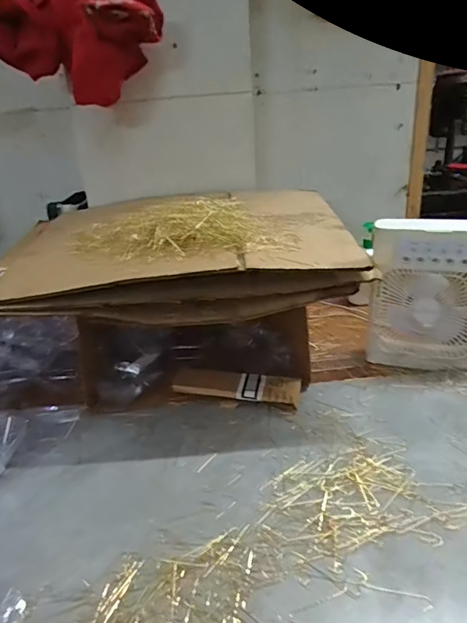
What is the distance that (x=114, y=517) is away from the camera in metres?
0.52

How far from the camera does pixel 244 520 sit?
0.50m

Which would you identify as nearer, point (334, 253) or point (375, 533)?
point (375, 533)

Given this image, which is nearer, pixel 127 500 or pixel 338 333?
pixel 127 500

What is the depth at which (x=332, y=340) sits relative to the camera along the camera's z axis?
0.90m

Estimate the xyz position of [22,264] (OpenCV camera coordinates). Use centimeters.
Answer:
(-33.7, -7.5, 68.9)

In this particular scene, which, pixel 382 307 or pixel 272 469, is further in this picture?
pixel 382 307

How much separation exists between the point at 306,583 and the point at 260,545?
5.9cm

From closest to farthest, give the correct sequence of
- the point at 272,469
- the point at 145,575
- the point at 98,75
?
1. the point at 145,575
2. the point at 272,469
3. the point at 98,75

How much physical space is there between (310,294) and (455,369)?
339 mm

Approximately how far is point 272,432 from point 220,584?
0.750 feet

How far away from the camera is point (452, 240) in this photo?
689mm

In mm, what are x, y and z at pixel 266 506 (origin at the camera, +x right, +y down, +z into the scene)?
(38, 227, 517)

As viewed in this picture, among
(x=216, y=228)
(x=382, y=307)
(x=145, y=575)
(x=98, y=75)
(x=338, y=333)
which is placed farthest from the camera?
(x=338, y=333)

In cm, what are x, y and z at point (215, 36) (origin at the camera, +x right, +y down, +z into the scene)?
(-3.4, -50.9, 79.4)

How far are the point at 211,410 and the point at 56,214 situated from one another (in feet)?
1.73

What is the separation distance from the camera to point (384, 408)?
0.68m

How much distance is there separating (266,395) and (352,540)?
0.796 feet

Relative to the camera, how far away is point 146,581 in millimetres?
441

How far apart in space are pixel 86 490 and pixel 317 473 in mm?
292

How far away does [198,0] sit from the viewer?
0.76 metres

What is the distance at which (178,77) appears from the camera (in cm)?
81.0

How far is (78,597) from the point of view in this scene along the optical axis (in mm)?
431
